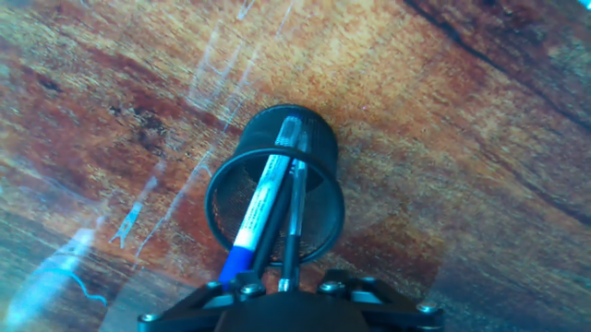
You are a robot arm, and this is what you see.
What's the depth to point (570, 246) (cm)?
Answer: 36.8
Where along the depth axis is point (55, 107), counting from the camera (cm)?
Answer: 34.9
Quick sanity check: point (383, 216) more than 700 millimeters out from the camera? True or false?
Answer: false
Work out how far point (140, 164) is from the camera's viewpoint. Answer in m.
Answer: 0.366
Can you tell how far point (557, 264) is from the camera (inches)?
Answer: 14.8
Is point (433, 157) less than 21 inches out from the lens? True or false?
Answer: true
